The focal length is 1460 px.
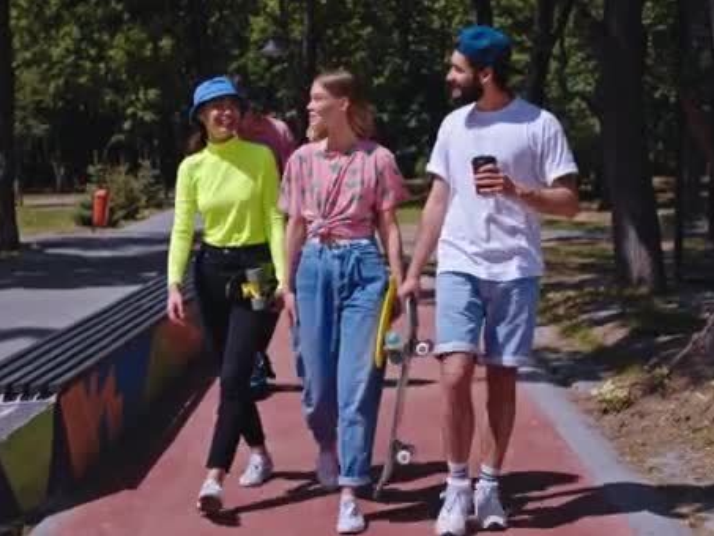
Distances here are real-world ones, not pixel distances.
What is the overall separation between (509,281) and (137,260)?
17.9 meters

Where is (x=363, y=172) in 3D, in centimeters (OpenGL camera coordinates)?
(3, 39, -590)

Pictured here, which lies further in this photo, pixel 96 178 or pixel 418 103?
pixel 418 103

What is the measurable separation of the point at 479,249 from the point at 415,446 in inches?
86.7

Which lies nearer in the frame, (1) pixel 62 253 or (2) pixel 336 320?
(2) pixel 336 320

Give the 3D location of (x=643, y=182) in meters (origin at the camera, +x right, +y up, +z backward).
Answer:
(2.69, 0.80, -13.60)

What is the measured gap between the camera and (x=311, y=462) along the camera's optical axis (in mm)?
7140

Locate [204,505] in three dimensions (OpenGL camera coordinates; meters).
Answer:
(-0.62, -0.97, -5.94)

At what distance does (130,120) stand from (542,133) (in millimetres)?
53572

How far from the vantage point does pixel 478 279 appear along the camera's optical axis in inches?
215

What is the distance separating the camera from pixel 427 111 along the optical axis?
57.4 meters

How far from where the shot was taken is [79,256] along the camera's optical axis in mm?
24174

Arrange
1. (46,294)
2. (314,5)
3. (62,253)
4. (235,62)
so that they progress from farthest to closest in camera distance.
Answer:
(235,62)
(314,5)
(62,253)
(46,294)

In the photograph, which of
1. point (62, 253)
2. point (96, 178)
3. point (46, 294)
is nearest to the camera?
point (46, 294)

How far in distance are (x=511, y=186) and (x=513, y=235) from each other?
221 millimetres

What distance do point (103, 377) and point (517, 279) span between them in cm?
272

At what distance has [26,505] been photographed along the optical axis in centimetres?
608

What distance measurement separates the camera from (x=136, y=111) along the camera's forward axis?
178 ft

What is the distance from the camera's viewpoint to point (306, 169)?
599 centimetres

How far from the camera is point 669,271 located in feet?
58.4

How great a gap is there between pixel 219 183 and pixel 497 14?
101ft

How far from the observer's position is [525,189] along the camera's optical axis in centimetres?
533

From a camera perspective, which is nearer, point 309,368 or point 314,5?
point 309,368
